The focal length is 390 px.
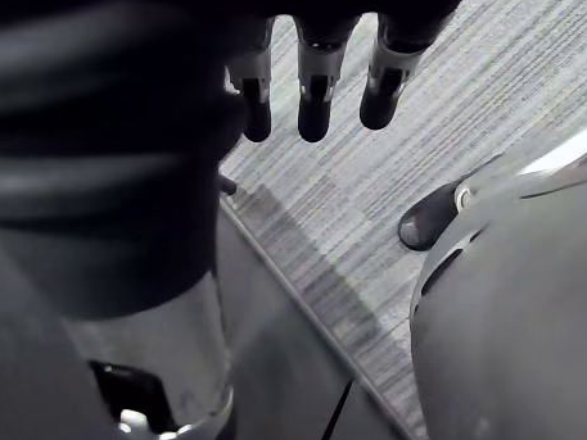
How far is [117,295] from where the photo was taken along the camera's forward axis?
6.1 centimetres

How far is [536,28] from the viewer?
20.71 inches

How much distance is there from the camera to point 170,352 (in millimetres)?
72

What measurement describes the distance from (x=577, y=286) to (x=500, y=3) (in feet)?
1.871

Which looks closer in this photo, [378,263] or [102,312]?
[102,312]

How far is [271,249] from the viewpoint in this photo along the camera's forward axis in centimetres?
62.6

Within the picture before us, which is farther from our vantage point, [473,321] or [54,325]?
[54,325]

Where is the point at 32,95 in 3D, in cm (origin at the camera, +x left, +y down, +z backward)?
(2.9, -1.4, -4.1)

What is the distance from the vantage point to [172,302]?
6.6cm

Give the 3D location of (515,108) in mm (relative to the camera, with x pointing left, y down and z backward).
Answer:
(-301, -152, -543)

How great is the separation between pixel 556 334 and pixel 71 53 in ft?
0.367

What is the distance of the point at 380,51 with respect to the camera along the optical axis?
5.18 inches

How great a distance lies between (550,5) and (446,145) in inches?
8.39

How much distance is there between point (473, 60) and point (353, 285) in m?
0.359

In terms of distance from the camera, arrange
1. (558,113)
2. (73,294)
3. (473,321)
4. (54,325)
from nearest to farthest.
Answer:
(73,294)
(473,321)
(54,325)
(558,113)

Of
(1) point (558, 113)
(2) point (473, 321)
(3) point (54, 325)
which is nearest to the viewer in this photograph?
(2) point (473, 321)

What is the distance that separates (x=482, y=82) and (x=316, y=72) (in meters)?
0.498

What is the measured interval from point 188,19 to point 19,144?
0.99 inches

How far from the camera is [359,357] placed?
575 millimetres

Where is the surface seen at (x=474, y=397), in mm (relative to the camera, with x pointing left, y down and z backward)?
(-49, 48, -107)

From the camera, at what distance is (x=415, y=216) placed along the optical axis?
1.843 ft

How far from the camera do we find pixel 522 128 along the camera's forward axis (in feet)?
1.771

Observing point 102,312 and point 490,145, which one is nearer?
point 102,312
